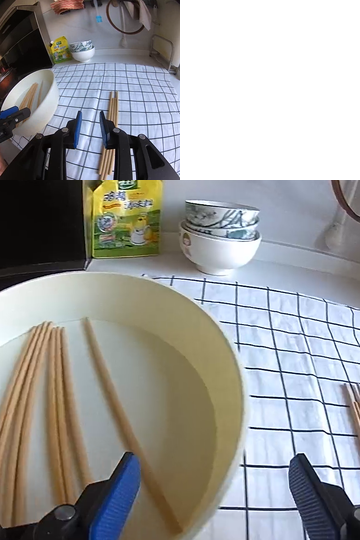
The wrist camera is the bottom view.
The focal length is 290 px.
- nearer of point [332, 363] and the large cream basin at [229, 371]: large cream basin at [229, 371]
- measured distance the large cream basin at [229, 371] to point [189, 441] (inches): 2.4
- distance from camera to point [353, 323] (inches): 14.9
- distance from camera to point [189, 441] (inches): 8.3
- depth reading for point [54, 379] (inches): 9.4
- camera depth of point [287, 203] (inches): 18.0
- point [27, 299]/point [180, 521] closer to camera: point [180, 521]
